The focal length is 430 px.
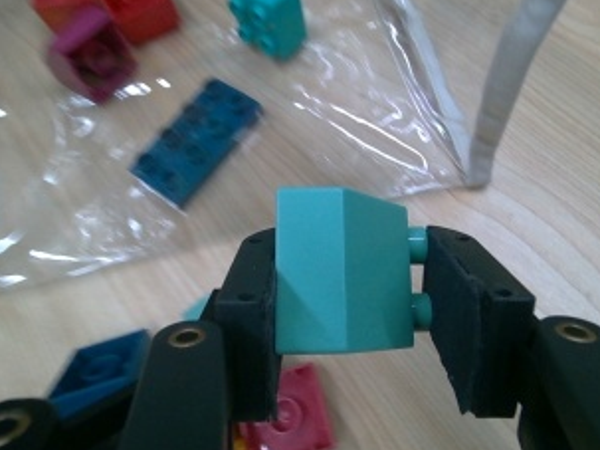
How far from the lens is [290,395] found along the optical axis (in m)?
0.161

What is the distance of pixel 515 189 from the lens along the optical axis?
190mm

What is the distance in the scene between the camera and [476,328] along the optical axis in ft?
0.241

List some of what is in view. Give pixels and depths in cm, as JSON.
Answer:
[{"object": "magenta brick", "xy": [94, 56], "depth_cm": 21.4}, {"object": "teal toy brick", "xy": [343, 268], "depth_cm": 8.4}, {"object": "dark blue flat plate", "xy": [197, 141], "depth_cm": 20.6}]

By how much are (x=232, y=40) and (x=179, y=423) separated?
0.224 metres

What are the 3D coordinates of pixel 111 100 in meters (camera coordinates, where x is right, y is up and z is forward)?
(-0.099, 0.066, 0.233)

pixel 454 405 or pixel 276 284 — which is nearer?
pixel 276 284

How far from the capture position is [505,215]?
0.187 m

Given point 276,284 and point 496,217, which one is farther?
point 496,217

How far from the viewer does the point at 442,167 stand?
198 mm

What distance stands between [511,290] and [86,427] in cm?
6.9

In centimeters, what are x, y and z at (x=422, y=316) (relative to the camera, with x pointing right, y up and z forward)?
(2.8, -2.1, 9.6)

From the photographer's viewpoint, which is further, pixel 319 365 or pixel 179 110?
pixel 179 110

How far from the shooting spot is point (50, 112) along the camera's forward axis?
0.769 ft

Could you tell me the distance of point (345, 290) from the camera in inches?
3.27

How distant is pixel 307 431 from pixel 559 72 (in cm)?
20.4

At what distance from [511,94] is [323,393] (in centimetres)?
12.8

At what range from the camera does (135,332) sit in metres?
0.179
